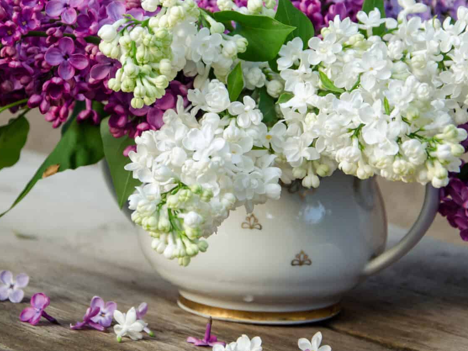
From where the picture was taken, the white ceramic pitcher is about 76.6 cm away.
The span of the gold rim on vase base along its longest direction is 10.0 cm.
